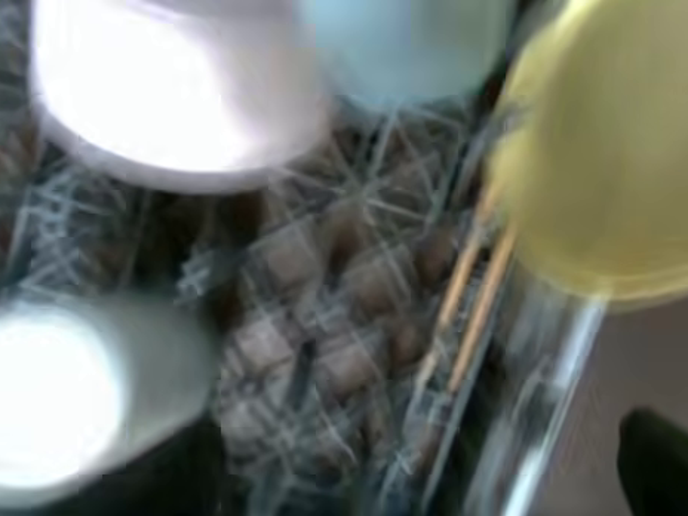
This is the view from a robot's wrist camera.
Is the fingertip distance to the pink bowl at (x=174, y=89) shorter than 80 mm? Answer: no
